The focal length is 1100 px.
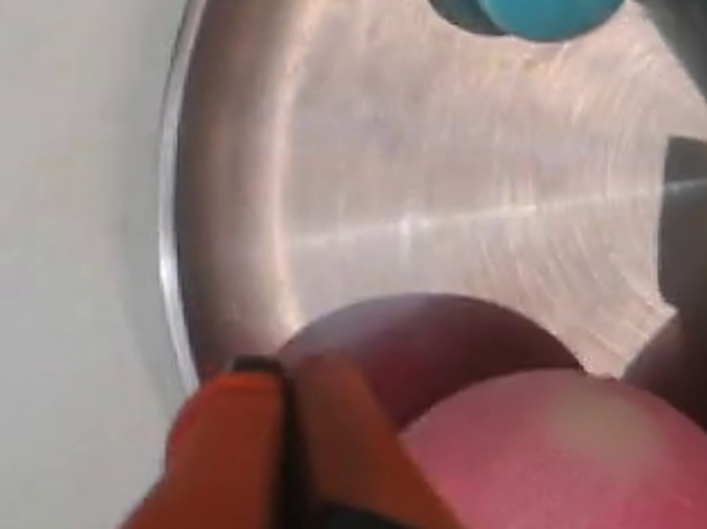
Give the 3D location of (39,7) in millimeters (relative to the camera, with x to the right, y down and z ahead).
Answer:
(-63, -51, 214)

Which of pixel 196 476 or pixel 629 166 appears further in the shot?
pixel 629 166

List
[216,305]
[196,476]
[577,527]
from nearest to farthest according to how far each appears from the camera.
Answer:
[196,476], [577,527], [216,305]

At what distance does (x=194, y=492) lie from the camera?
89 mm

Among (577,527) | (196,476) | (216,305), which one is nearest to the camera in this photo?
(196,476)

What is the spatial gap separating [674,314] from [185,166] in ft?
0.377

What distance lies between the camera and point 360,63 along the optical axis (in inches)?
8.95

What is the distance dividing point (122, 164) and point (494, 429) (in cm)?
9.1

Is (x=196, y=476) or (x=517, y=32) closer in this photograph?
(x=196, y=476)

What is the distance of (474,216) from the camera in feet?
0.785

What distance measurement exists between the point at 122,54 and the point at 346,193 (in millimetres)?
55

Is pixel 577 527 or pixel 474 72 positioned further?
pixel 474 72

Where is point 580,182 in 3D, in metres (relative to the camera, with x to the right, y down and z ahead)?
(0.049, -0.018, 0.242)

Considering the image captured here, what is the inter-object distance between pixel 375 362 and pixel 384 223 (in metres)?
0.030

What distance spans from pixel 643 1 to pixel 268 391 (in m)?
0.162

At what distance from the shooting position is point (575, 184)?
0.242 meters

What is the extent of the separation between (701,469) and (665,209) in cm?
6.9

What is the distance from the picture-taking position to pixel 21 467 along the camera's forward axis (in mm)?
233

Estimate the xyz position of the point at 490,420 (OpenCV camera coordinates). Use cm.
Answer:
(2.3, 2.7, 19.7)

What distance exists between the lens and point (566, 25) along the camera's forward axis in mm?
211

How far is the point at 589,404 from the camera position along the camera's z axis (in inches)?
7.75

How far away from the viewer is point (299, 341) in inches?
9.33

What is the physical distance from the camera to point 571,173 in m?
0.241
